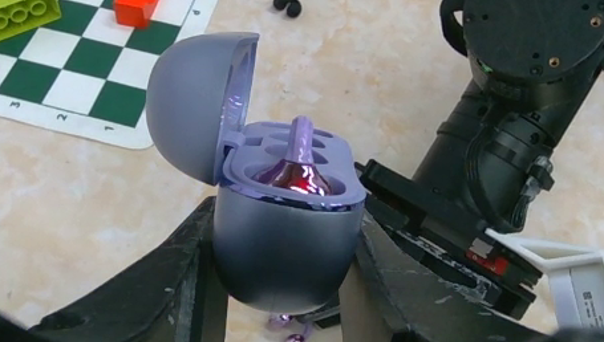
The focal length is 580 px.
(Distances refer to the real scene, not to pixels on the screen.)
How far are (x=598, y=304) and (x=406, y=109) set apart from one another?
0.25 metres

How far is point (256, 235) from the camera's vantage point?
0.10 metres

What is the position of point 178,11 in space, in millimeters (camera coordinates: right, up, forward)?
(-108, 139, 490)

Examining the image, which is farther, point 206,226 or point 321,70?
point 321,70

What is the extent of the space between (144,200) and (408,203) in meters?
0.19

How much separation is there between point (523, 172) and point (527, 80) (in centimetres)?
7.7

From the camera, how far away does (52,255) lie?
0.36 metres

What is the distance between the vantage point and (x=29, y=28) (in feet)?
1.50

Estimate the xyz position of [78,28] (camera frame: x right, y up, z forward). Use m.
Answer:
(-0.186, 0.119, 0.464)

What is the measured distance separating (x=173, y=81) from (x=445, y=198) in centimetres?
22.3

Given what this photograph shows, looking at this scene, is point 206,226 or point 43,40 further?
point 43,40

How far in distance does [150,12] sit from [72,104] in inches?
4.20

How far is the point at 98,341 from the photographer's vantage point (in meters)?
0.06

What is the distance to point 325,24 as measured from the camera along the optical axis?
50.4cm

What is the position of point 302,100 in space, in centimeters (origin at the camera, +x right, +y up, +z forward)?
(0.0, 5.7, 45.5)

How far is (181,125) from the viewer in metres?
0.10

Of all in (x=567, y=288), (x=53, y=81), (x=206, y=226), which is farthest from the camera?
(x=53, y=81)

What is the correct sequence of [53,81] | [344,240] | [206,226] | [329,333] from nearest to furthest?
[344,240] → [206,226] → [329,333] → [53,81]

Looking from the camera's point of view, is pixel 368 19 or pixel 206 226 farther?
pixel 368 19

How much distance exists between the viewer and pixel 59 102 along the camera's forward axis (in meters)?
0.42

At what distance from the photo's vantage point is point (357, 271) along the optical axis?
4.36 inches

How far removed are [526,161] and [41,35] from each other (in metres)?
0.38

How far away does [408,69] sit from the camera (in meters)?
0.49
